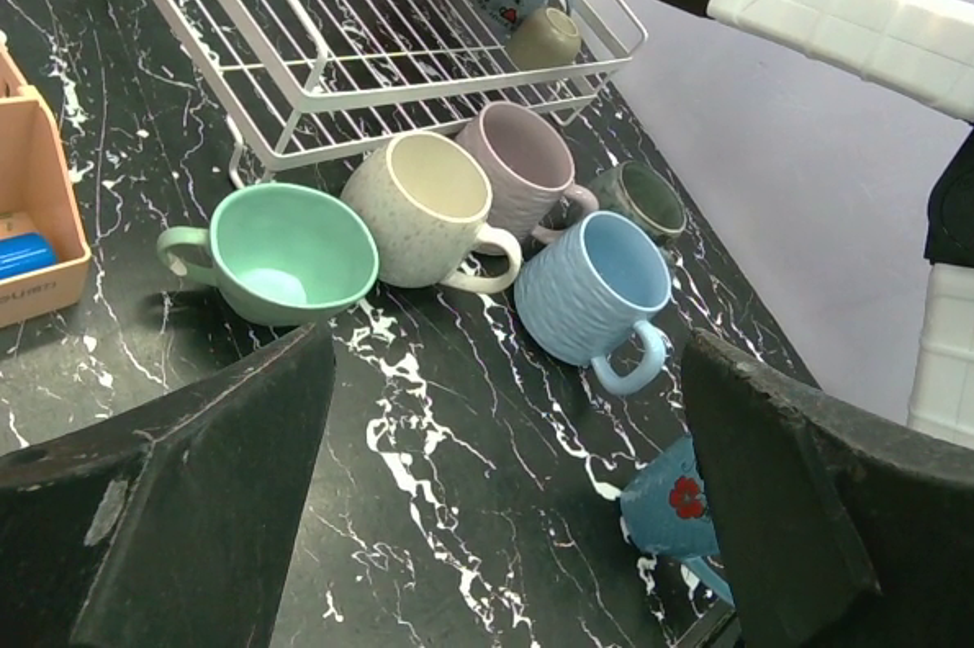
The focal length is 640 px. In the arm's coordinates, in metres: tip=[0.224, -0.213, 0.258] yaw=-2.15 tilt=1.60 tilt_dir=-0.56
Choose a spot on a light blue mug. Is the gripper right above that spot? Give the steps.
Light blue mug: pixel (663, 504)
Where the gripper would land: (218, 585)
Offset right in the image ≈ 0.249 m
Offset up in the image ≈ 0.076 m
Image right, in the arm's axes = (cos(yaw), sin(yaw)) = (cos(-2.15), sin(-2.15)) = (-0.547, -0.837)
Image up, in the arm's axes = (-sin(yaw), cos(yaw)) = (0.837, -0.547)
Move = offset right * image right + offset up * image up = 0.249 * (-0.547, -0.837) + 0.076 * (0.837, -0.547) = (-0.073, -0.250) m
New position = tip + move = (0.224, -0.213) + (-0.073, -0.250) = (0.151, -0.463) m
Distance to move = sqrt((-0.073)^2 + (-0.250)^2) = 0.260 m
Lined up (within 0.02 m)? 0.260 >= 0.02, so no
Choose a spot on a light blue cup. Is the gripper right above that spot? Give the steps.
Light blue cup: pixel (591, 292)
Where the gripper would land: (218, 585)
Offset right in the image ≈ 0.180 m
Offset up in the image ≈ 0.206 m
Image right, in the arm's axes = (cos(yaw), sin(yaw)) = (cos(-2.15), sin(-2.15)) = (-0.547, -0.837)
Image up, in the arm's axes = (-sin(yaw), cos(yaw)) = (0.837, -0.547)
Move = offset right * image right + offset up * image up = 0.180 * (-0.547, -0.837) + 0.206 * (0.837, -0.547) = (0.074, -0.263) m
New position = tip + move = (0.224, -0.213) + (0.074, -0.263) = (0.298, -0.476) m
Distance to move = sqrt(0.074^2 + (-0.263)^2) = 0.273 m
Lined up (within 0.02 m)? 0.273 >= 0.02, so no
